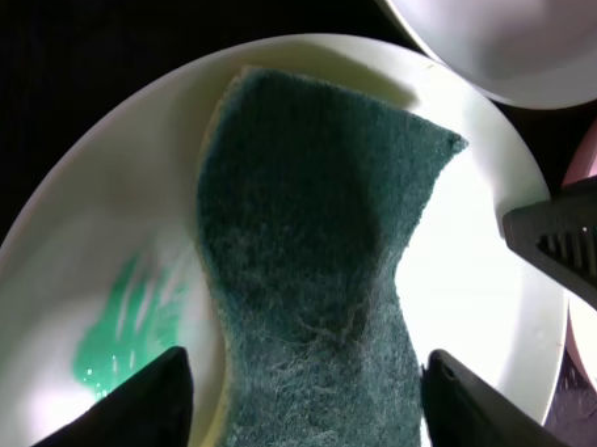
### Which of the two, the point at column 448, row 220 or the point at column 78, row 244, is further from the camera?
The point at column 448, row 220 is further away.

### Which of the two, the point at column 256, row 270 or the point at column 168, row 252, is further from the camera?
The point at column 168, row 252 is further away.

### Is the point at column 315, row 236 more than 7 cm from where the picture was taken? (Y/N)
Y.

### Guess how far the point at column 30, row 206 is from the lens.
I'd say 9.2 cm.

